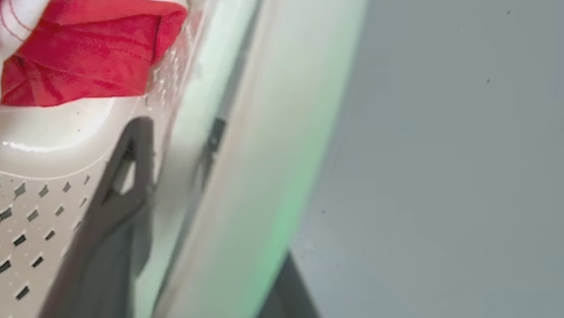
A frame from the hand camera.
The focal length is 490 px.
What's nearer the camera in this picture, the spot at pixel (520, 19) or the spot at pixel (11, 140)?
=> The spot at pixel (11, 140)
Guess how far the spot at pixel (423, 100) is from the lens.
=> 16.9 in
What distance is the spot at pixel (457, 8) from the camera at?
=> 16.9 in
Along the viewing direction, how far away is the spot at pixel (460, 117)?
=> 17.3 in
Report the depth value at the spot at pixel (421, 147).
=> 17.0 in
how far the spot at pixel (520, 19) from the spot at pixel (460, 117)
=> 3.8 in
